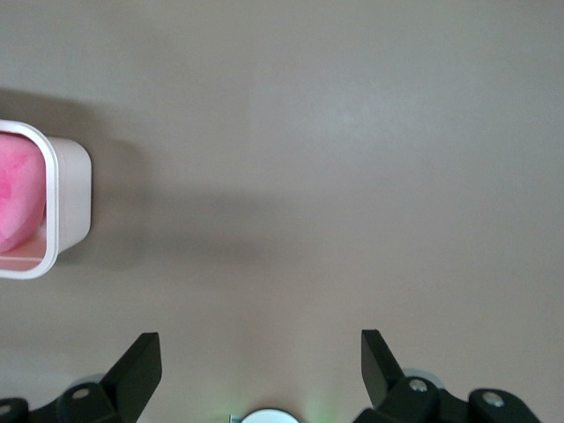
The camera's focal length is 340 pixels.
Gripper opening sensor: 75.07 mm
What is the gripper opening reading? The gripper opening reading is 75.07 mm.
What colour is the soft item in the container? Pink
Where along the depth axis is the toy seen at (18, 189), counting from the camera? 0.50 metres.
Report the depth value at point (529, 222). 0.61 metres.
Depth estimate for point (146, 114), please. 0.61 metres.
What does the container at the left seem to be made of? It seems to be made of plastic.
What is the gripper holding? The gripper isn't holding anything.
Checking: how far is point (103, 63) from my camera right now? 0.59 metres.
